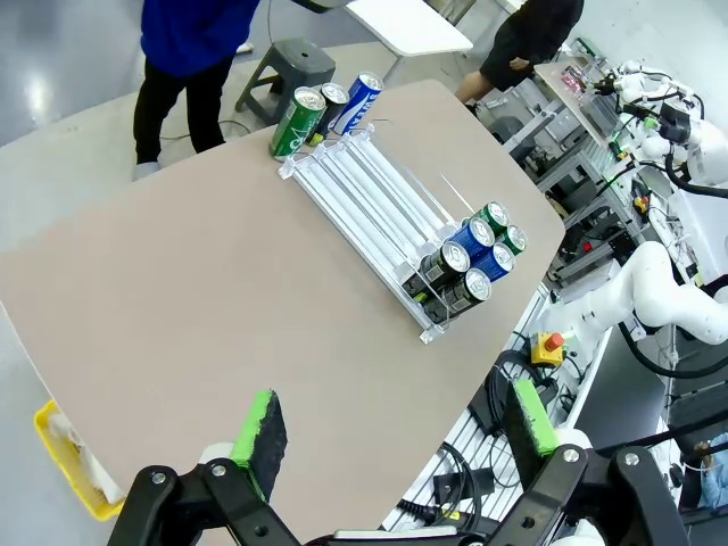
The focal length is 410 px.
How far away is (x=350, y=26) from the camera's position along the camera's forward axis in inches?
110.39

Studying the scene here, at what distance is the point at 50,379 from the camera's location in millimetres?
375

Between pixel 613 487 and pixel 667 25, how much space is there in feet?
13.364

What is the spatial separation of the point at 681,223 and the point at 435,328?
106.03 inches

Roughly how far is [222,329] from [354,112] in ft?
1.532

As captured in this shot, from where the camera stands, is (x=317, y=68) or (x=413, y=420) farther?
(x=317, y=68)

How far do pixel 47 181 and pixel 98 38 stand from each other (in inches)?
41.42

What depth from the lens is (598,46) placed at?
2872 millimetres

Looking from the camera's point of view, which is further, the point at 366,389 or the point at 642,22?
the point at 642,22

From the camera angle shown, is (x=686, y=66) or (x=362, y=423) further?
(x=686, y=66)

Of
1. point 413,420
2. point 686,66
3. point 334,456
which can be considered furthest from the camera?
point 686,66

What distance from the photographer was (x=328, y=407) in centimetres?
53.9

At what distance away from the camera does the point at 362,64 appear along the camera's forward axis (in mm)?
2681

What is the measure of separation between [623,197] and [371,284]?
7.148 feet

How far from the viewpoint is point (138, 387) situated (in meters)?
0.429

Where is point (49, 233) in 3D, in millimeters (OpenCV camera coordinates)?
(-422, -60, 438)

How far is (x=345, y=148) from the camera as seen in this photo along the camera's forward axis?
30.11 inches

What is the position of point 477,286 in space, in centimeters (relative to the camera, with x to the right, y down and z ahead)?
(16.9, 1.1, 59.7)

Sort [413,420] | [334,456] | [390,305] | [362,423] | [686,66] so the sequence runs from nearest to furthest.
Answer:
[334,456] → [362,423] → [413,420] → [390,305] → [686,66]

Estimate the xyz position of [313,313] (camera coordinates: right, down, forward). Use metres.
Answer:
(-0.072, 0.050, 0.590)

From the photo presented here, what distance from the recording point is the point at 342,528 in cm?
46.9

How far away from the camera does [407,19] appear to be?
128.6 cm

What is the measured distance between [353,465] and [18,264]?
524 millimetres
